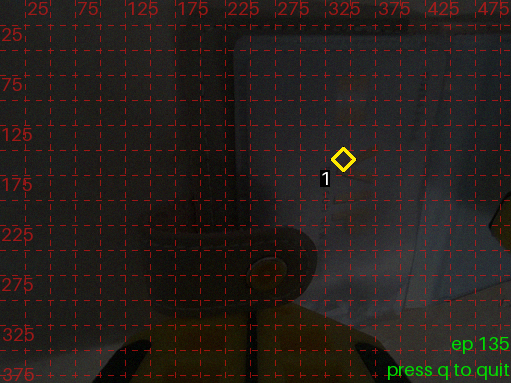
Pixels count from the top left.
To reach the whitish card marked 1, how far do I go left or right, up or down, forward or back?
24 millimetres right, 43 millimetres up, 11 millimetres forward.
